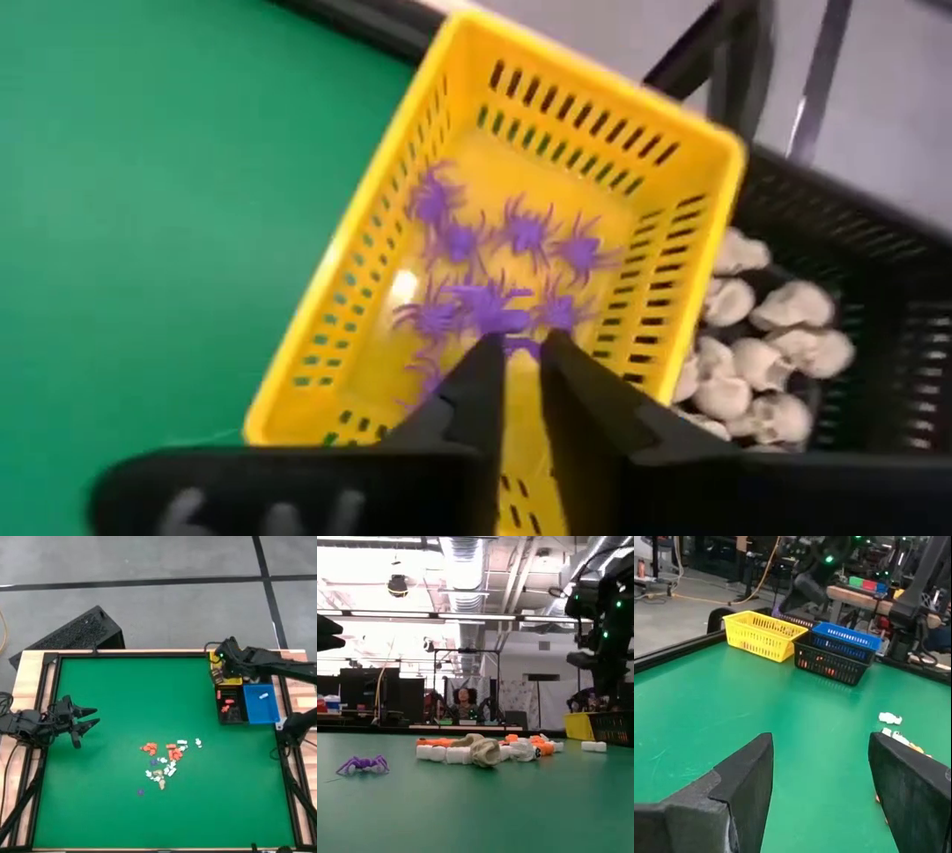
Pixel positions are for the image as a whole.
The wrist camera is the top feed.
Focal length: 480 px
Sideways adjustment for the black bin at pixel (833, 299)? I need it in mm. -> 146 millimeters to the right.
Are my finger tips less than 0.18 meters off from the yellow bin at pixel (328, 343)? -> Yes.
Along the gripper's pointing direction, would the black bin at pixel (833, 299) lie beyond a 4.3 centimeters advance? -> Yes.
